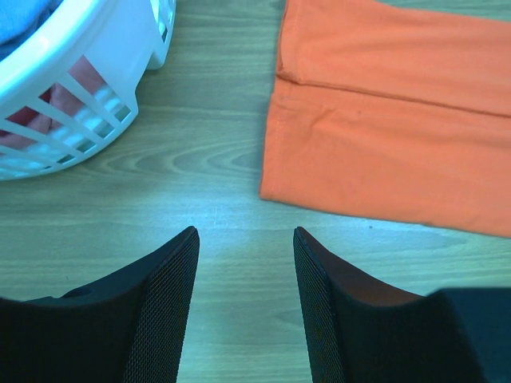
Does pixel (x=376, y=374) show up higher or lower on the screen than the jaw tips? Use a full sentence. Pixel (x=376, y=374) is lower in the picture.
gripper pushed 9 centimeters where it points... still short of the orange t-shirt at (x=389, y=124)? Yes.
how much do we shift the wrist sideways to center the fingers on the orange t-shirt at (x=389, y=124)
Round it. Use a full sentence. I need to move sideways to line up with the orange t-shirt at (x=389, y=124), and the move is 14 centimeters right.
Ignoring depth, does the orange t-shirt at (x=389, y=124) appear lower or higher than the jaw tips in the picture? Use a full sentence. The orange t-shirt at (x=389, y=124) is higher in the picture.
